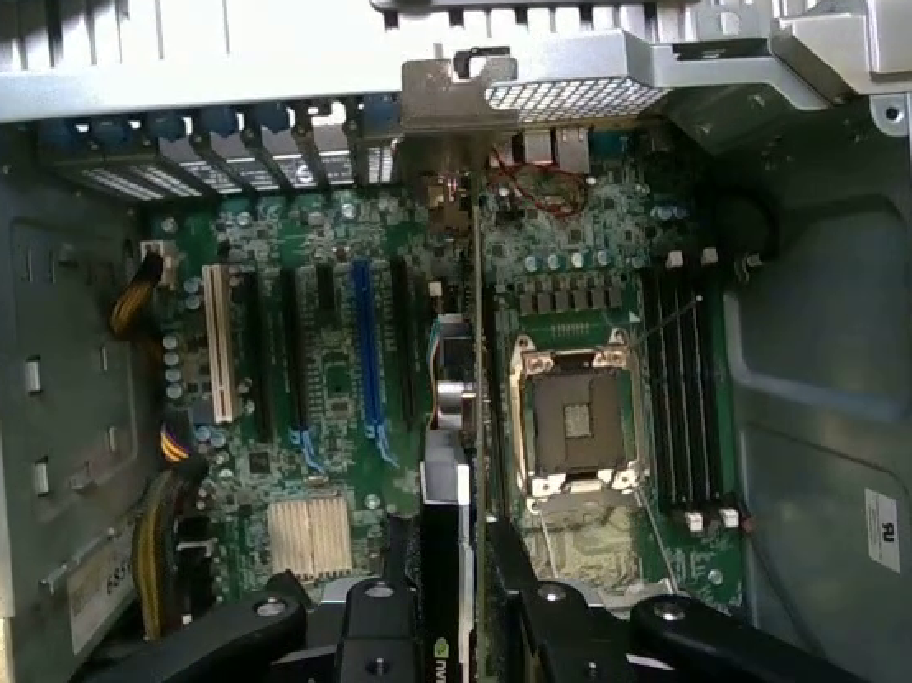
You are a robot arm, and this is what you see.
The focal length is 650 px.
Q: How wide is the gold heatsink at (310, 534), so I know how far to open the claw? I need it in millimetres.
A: 44 millimetres
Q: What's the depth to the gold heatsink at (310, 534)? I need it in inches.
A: 14.2 inches
